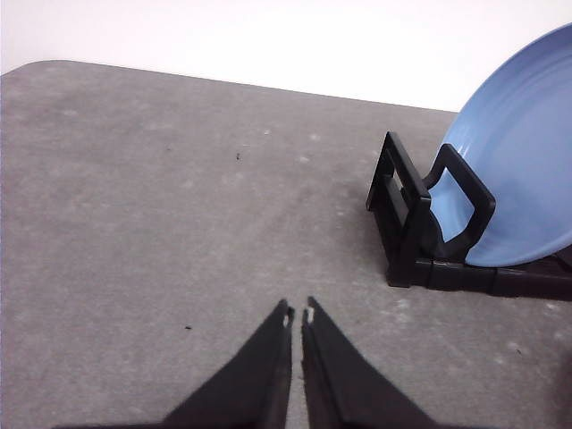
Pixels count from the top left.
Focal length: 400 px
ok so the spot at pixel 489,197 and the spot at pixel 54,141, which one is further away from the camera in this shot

the spot at pixel 54,141

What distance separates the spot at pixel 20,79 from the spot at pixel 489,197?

62.4 cm

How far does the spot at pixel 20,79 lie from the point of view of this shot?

57.2 cm

